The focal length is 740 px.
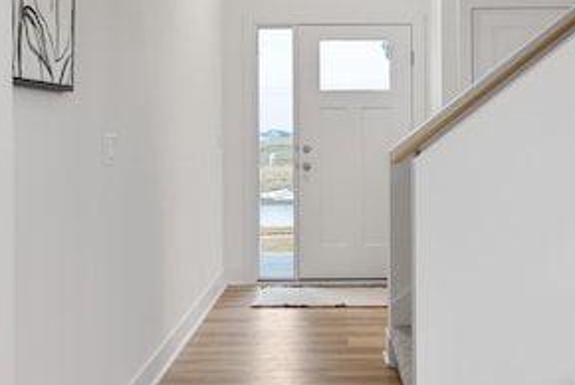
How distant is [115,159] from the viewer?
2.75 m

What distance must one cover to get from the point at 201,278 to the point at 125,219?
1.74m

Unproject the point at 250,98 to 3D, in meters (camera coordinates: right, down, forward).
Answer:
(-0.26, -0.70, 5.42)

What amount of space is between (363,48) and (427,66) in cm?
49

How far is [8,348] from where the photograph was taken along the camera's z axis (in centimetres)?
158

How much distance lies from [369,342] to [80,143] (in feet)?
6.90

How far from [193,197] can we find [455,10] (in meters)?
2.07

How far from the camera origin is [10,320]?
159cm

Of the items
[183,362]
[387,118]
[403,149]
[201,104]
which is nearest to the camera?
[403,149]

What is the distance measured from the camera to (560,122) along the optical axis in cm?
236

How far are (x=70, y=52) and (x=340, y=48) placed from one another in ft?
11.1

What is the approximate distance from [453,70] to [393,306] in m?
1.85

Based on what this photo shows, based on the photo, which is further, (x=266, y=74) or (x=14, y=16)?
(x=266, y=74)

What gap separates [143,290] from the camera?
3.17 metres

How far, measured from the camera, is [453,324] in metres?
2.42

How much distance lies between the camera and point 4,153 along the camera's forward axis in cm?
156

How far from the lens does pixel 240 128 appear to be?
543 centimetres

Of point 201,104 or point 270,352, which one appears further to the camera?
point 201,104

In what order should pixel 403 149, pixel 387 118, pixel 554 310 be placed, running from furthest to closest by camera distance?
pixel 387 118 > pixel 403 149 > pixel 554 310

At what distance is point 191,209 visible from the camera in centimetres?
423

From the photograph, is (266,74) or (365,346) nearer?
(365,346)

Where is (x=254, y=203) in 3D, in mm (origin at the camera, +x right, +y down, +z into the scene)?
(-233, 72, 5466)

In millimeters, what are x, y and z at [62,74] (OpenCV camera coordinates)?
(-644, -342, 2145)
